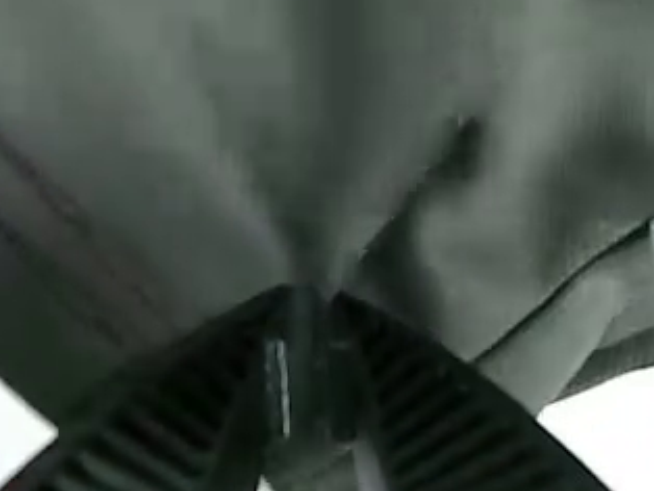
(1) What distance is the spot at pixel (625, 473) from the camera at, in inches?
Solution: About 7.2 in from the camera.
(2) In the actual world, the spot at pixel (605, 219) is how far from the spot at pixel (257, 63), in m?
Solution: Around 0.057 m, point to point.
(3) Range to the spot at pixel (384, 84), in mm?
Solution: Roughly 131 mm.
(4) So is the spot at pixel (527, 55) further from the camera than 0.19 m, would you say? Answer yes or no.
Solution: no
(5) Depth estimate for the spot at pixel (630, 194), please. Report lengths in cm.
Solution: About 14.0 cm.
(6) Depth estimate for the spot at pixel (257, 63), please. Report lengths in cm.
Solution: Looks like 13.1 cm.
